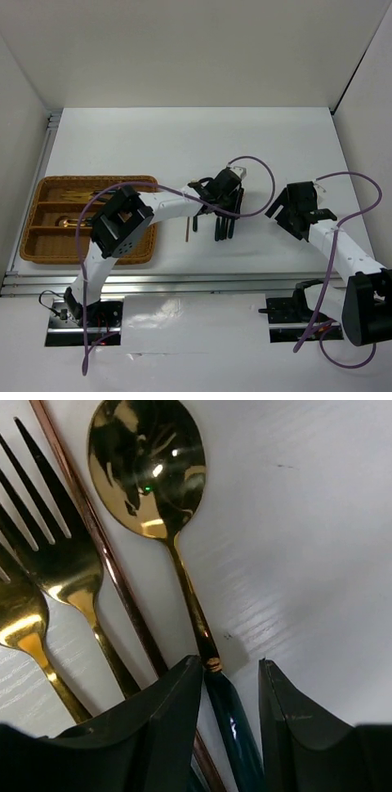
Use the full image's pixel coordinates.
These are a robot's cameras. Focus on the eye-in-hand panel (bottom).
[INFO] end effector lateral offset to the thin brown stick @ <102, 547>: left by 4.3cm
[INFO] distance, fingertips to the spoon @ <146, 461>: 8.0cm
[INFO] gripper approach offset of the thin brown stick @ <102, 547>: 2.0cm
